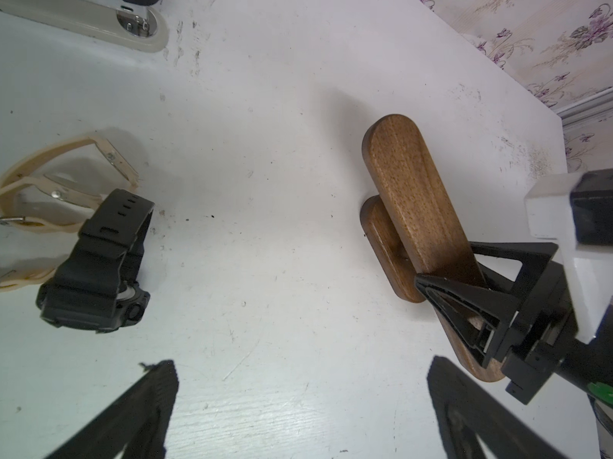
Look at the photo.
the white table at (259, 119) distance from viewpoint: 25.5 cm
farther from lens, the black watch at (100, 270) or the spot at pixel (458, 267): the spot at pixel (458, 267)
camera-to-wooden stand at (407, 190) distance: 22.0 cm
sensor-to-spot at pixel (284, 314) distance: 24.4 cm
distance camera to the spot at pixel (215, 35): 24.4 cm
the spot at pixel (172, 131) observed depth: 21.6 cm
sensor-to-spot at pixel (402, 177) distance: 21.8 cm
the spot at pixel (81, 52) z-depth: 19.3 cm
